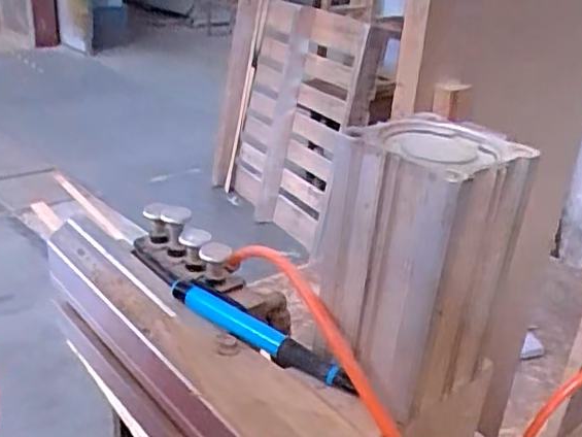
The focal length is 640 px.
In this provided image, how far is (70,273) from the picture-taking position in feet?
1.333

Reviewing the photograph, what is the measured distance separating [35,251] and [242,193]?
851mm

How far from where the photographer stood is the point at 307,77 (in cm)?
205.7

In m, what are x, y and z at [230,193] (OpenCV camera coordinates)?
(-0.257, -0.107, 2.717)

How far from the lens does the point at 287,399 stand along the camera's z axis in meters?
0.298

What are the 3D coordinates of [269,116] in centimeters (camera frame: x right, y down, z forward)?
(-7.4, -34.6, 219.2)

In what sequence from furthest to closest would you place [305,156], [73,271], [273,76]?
1. [305,156]
2. [273,76]
3. [73,271]

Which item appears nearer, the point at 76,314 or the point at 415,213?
the point at 415,213

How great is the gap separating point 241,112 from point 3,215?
0.945 metres

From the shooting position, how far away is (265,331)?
32.6 cm

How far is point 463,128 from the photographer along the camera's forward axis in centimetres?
29.4

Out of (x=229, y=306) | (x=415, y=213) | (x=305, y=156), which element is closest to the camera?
(x=415, y=213)

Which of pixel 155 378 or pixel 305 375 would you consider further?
pixel 155 378

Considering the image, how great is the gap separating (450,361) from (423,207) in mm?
89

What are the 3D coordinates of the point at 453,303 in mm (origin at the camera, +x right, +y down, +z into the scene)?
(73, 38, 291)

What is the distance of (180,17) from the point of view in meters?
2.806

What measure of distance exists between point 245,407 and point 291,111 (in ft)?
6.329

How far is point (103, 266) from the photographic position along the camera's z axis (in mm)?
388

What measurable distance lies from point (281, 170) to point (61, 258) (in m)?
1.905

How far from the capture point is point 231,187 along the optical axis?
8.864 feet

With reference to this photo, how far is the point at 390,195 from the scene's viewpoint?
0.854 ft

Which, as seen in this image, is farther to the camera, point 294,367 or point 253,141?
point 253,141

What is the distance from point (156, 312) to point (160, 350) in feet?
0.085
